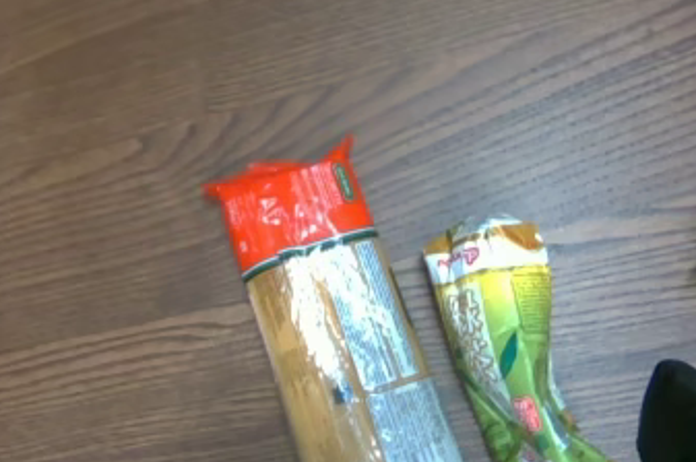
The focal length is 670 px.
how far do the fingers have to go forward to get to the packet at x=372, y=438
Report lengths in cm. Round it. About 17cm.
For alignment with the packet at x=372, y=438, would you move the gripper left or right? From what I can see, right.
